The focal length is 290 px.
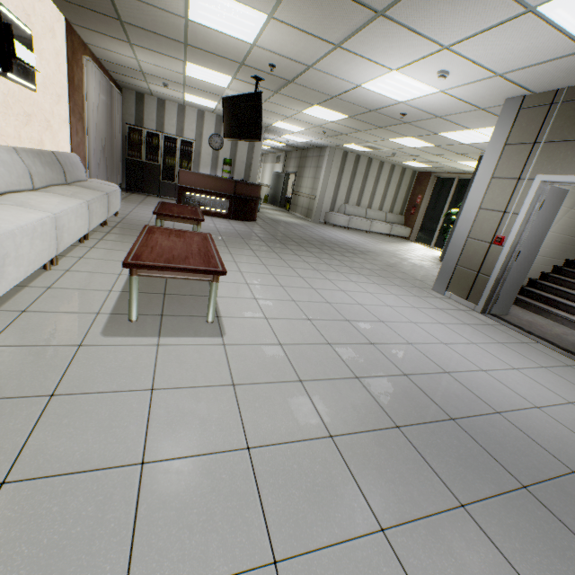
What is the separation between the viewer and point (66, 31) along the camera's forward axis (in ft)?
16.8

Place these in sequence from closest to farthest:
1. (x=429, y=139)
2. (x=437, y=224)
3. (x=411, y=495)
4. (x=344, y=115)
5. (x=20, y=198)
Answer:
1. (x=411, y=495)
2. (x=20, y=198)
3. (x=344, y=115)
4. (x=429, y=139)
5. (x=437, y=224)

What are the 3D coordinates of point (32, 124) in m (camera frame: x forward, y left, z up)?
(4.24, 3.76, 2.41)

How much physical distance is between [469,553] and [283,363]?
4.74 feet

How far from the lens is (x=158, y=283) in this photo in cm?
330

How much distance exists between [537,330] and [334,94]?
5743 mm

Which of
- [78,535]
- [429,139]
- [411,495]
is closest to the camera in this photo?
[78,535]

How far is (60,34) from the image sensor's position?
16.2 ft

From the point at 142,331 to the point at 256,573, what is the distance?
5.95 ft

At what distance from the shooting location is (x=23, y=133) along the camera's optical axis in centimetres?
402

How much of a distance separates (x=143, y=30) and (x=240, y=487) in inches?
265

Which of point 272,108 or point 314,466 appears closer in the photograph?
point 314,466

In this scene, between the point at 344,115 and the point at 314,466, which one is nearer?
the point at 314,466

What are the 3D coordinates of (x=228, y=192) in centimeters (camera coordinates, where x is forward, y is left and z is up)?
(866, 177, 285)

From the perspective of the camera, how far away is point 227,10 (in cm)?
374

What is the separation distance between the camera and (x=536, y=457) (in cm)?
187

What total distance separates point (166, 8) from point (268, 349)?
16.2ft

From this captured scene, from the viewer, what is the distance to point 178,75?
6.98 metres

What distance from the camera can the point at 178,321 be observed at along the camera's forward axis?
8.52 feet

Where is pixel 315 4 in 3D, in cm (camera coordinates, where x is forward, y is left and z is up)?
(325, -32, 320)

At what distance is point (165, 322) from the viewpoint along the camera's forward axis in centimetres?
254

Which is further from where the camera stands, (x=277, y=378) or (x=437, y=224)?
(x=437, y=224)

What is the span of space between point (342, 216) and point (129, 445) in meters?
12.7
